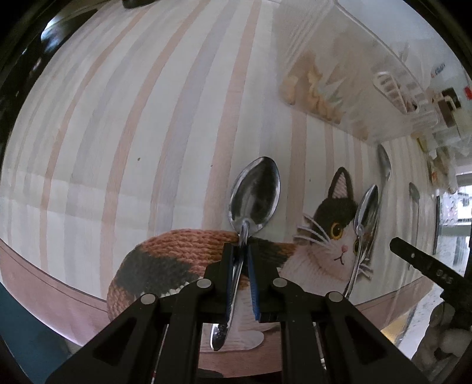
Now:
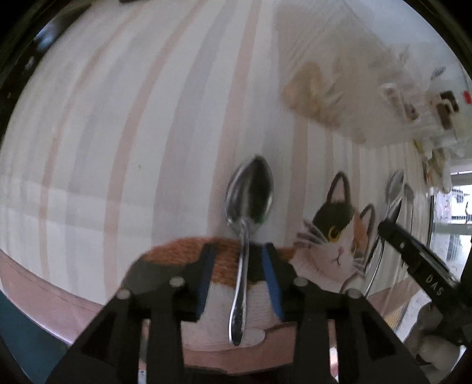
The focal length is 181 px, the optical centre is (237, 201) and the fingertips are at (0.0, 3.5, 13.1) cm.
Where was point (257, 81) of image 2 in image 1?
[254, 78]
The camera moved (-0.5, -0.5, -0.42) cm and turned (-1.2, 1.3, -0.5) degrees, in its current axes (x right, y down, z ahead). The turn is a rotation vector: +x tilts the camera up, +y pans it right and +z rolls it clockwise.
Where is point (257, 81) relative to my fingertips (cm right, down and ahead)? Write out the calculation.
In image 1: (254, 78)
Lens distortion: too large to triangulate
Depth ≈ 13.3 cm
Right of the camera ≈ 1.7 cm
Down from the camera ≈ -10.4 cm
Offset = (right, down, depth) - fingertips = (1.7, -10.4, 13.3) - (0.0, 3.5, 13.1) = (1.7, -13.9, 0.2) cm
If I closed now, would that point be between the fingertips? no
